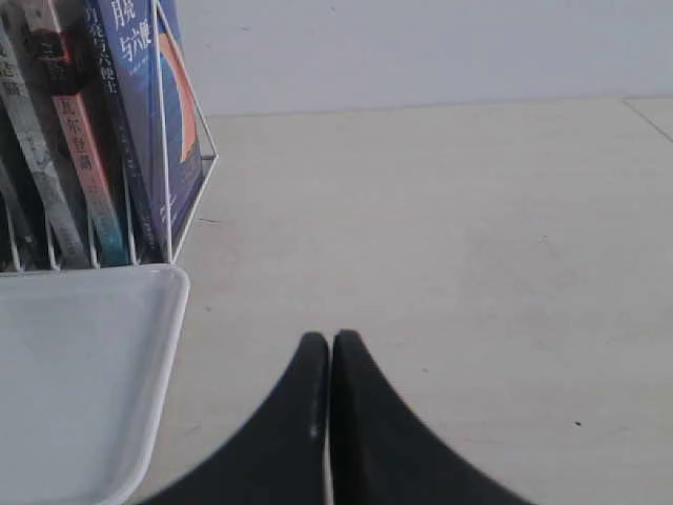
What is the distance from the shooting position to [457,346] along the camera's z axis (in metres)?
0.344

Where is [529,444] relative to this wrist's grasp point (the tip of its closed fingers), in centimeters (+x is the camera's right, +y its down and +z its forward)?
(10.7, 8.5, 16.6)

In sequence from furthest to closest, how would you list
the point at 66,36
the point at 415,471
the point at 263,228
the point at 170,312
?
the point at 263,228 → the point at 170,312 → the point at 66,36 → the point at 415,471

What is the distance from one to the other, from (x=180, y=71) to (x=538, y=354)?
1.186 feet

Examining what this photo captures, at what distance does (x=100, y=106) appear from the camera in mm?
362

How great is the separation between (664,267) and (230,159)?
0.416 m

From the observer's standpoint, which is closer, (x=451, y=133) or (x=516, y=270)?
(x=516, y=270)

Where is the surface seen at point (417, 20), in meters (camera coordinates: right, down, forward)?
(0.096, -0.242, 0.601)

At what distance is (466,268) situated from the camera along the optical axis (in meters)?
0.406

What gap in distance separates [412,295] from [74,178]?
0.872ft

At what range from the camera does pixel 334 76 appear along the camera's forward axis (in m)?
0.638

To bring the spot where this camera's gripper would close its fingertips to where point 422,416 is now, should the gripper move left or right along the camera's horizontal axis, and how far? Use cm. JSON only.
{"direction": "right", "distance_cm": 5.1}

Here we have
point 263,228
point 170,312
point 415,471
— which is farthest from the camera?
point 263,228

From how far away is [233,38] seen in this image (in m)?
0.610

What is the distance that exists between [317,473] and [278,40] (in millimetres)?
606

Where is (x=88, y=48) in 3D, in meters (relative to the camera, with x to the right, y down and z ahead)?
(-0.162, -0.120, 0.346)

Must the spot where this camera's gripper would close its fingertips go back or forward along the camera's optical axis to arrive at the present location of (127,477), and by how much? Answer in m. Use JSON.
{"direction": "forward", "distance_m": 0.156}

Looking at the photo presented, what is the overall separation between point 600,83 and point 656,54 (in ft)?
0.221

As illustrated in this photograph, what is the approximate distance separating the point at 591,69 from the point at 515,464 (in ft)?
1.739

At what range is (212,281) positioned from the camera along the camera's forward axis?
1.332 ft

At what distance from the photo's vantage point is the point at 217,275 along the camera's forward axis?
41.3 cm

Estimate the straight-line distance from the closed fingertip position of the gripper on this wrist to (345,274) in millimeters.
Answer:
287

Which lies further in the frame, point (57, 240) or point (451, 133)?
point (451, 133)

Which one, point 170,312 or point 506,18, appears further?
point 506,18

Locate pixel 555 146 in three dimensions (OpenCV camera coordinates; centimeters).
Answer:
(23.7, -9.0, 56.0)

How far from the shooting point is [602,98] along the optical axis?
661 mm

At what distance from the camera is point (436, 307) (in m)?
0.373
